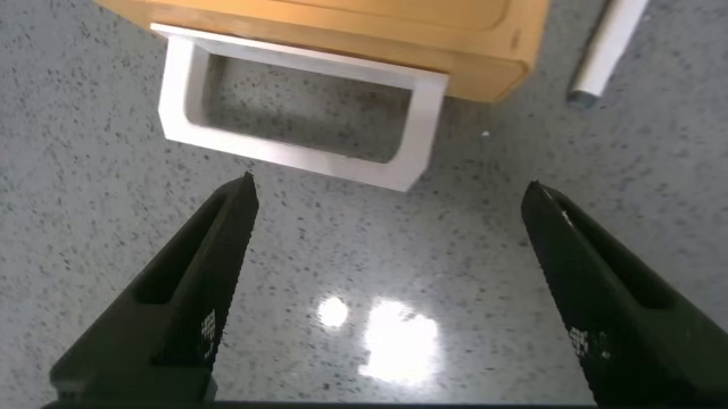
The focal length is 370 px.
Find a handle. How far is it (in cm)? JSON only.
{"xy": [193, 44], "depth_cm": 19.1}
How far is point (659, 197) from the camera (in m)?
0.204
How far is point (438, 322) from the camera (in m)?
0.226
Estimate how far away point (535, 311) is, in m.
0.217
